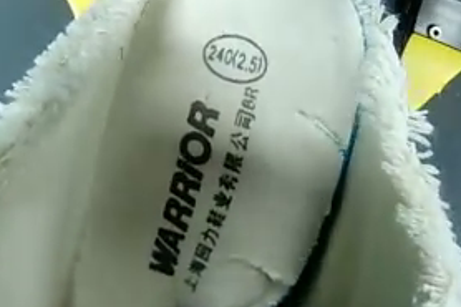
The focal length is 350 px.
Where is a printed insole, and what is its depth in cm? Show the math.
Position in the image: (231, 120)
Edge pixels: (103, 139), (331, 196)
Span in pixels = sqrt((331 - 103)^2 + (196 - 139)^2) = 235 px
Actual span ≈ 6.0 cm
Distance = focal length * actual span / span in pixels = 350 * 6.0 / 235 = 8.9 cm
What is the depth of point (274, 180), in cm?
8.6
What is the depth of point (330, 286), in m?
0.086
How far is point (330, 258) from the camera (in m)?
0.087
